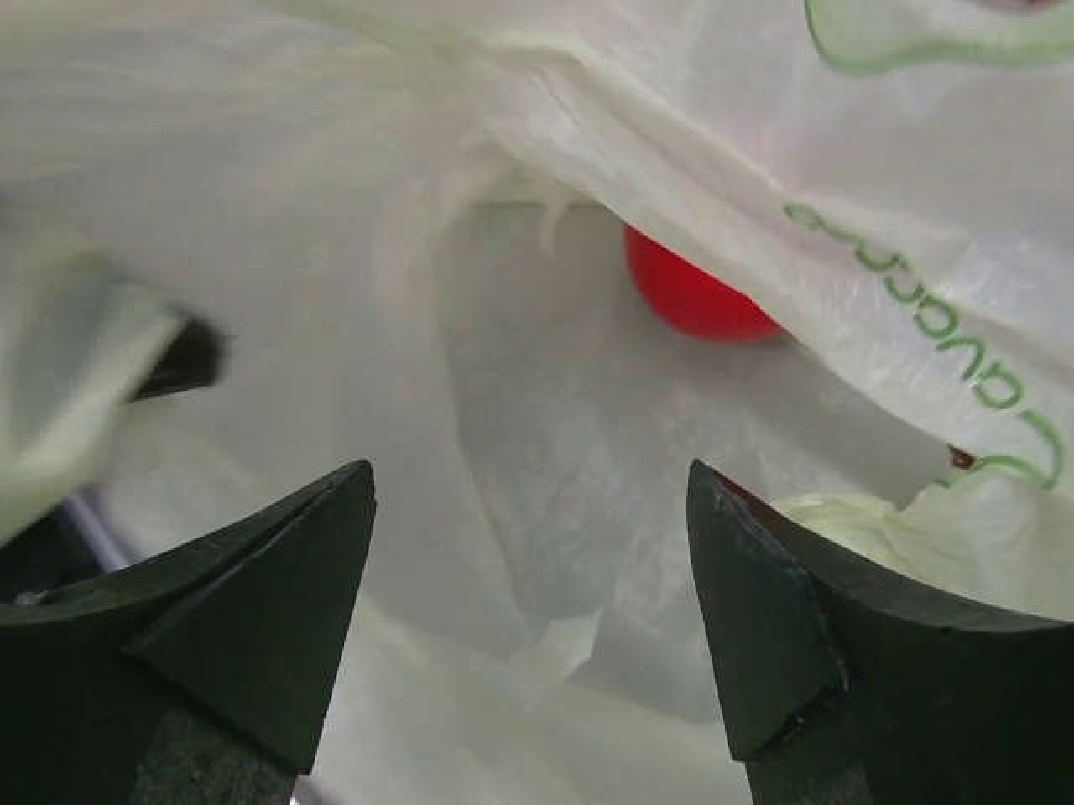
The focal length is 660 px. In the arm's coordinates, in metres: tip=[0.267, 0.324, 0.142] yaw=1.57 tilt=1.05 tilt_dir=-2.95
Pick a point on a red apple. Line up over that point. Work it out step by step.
Red apple: pixel (692, 299)
Going straight down, the gripper lands at: (645, 487)
Error right in the image ≈ 0.027 m
Error up in the image ≈ 0.065 m
Image right, in the arm's axes = (cos(yaw), sin(yaw)) = (cos(1.57), sin(1.57)) = (0.001, 1.000)
Image up, in the arm's axes = (-sin(yaw), cos(yaw)) = (-1.000, 0.001)
Move = error right × image right + error up × image up = 0.027 × (0.001, 1.000) + 0.065 × (-1.000, 0.001) = (-0.065, 0.027) m
New position = tip + move = (0.267, 0.324) + (-0.065, 0.027) = (0.202, 0.351) m
Distance to move = √((-0.065)² + 0.027²) = 0.070 m
Lined up before the move (within 0.02 m)? 0.070 ≥ 0.02, so no
